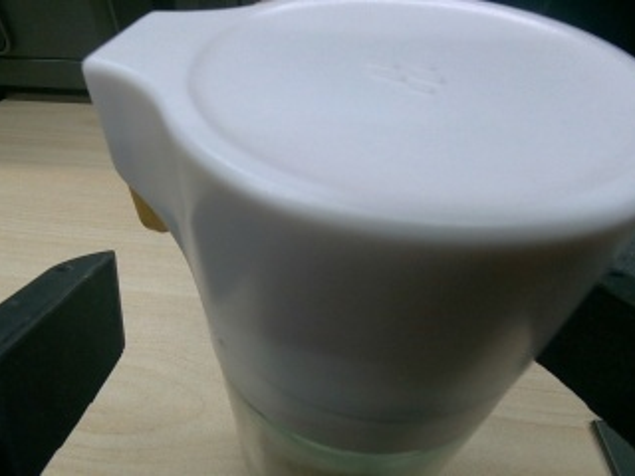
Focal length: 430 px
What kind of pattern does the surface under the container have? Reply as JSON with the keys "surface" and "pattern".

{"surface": "tabletop", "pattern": "light wood grain"}

Pick the nearer of the white-lidded container at (403, 199) and pixel (628, 423). Use a full sentence.

Between pixel (628, 423) and the white-lidded container at (403, 199), the nearer to the camera turns out to be the white-lidded container at (403, 199).

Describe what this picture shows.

A container with a large white top and a spout-like projection stands on a light wood-grain surface, seen close up from above. Its lower part looks clear and slightly greenish. Dark gripper fingers show on either side of it, and the background is dark.

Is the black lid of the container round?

The lid is white, not black, and it is mostly round with a projection on one side.

